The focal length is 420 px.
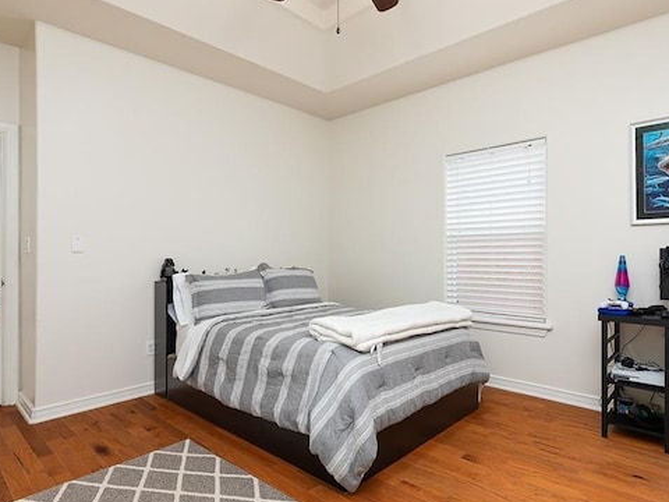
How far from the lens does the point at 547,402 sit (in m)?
3.24

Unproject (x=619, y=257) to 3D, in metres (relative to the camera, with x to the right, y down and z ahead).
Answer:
(2.05, 0.05, 2.88)

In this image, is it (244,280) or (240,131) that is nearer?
(244,280)

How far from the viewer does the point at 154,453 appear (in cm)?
259

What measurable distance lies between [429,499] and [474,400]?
1243mm

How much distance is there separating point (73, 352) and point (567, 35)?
4408 millimetres

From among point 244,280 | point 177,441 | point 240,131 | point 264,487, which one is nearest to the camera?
point 264,487

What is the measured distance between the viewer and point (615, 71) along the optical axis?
2.91 meters

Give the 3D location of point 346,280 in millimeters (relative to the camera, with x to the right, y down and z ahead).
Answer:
(154, 348, 4971)

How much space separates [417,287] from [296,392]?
7.27ft

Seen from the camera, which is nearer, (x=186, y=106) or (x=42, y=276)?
(x=42, y=276)

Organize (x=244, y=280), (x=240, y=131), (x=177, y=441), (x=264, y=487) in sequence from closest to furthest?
1. (x=264, y=487)
2. (x=177, y=441)
3. (x=244, y=280)
4. (x=240, y=131)

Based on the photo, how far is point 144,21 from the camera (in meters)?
3.11

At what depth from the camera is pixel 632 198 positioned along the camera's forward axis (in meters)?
2.84

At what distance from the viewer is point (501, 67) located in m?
3.56

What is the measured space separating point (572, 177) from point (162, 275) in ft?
11.3

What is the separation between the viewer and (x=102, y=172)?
3.48 meters

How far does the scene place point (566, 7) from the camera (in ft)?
8.76

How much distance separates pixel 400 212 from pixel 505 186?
3.77 ft

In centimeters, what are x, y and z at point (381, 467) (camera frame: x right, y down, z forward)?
(26, 117, 230)

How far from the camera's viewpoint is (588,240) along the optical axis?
3.07 m

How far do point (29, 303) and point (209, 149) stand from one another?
1886mm

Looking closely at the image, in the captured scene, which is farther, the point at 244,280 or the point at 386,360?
the point at 244,280
